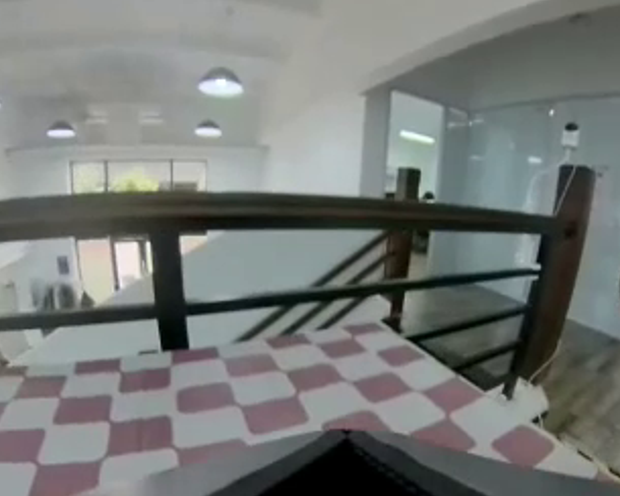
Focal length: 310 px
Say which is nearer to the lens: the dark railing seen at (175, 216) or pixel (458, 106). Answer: The dark railing seen at (175, 216) is nearer the lens.
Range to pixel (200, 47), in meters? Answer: Its depth is about 4.342 meters.
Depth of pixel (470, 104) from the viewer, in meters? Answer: 3.504 meters from the camera.
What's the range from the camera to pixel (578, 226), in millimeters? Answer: Its depth is about 1141 millimeters.
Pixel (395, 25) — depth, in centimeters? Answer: It's about 229.0 centimeters away.
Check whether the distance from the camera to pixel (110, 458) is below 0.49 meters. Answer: Yes.
